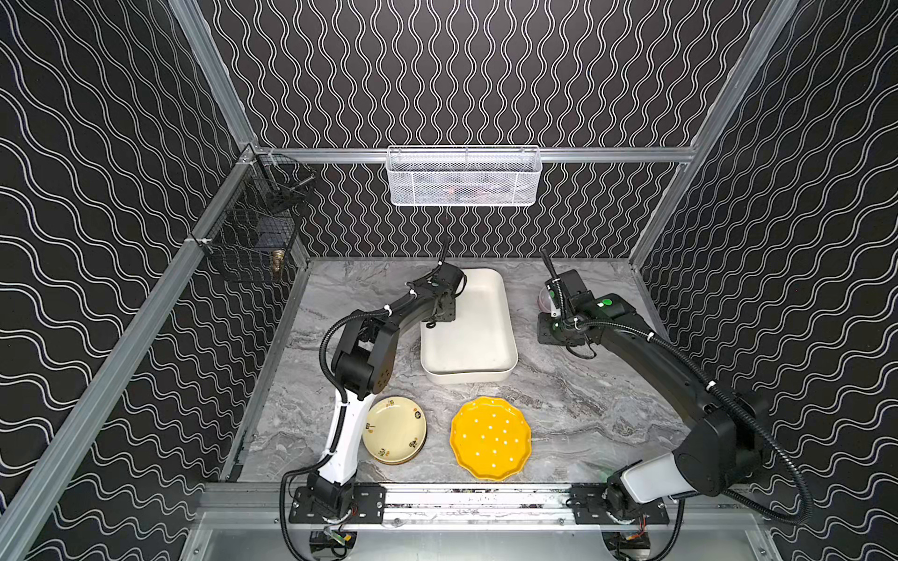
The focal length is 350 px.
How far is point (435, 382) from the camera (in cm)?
92.6
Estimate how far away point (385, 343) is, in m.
0.581
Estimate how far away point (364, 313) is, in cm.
61.2
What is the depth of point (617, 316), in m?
0.567
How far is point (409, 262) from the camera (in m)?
1.219
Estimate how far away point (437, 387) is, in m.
0.934
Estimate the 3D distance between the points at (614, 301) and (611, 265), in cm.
69.4
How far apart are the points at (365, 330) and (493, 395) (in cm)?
44.2
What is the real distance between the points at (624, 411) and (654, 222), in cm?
61.2
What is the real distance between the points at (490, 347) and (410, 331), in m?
0.242
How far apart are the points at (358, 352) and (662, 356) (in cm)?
47.5
